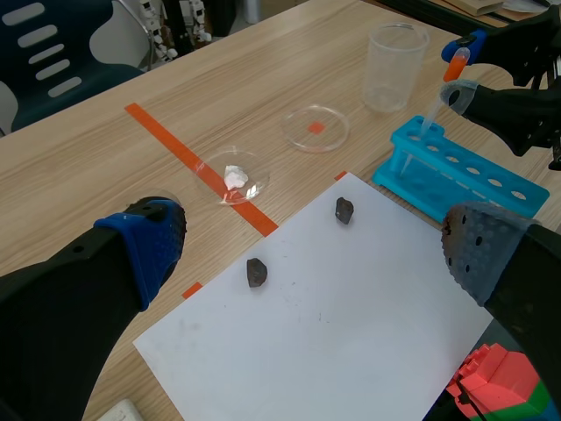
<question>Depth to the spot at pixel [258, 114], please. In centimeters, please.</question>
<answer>about 49.8 centimeters</answer>
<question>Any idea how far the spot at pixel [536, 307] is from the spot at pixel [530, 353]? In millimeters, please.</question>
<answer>about 13 millimeters</answer>
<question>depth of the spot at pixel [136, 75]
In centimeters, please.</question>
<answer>about 111.2 centimeters</answer>
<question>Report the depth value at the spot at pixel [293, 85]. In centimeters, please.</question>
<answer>about 54.0 centimeters</answer>
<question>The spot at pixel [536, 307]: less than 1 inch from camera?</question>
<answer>nope</answer>
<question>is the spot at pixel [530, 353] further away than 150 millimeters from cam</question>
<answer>nope</answer>
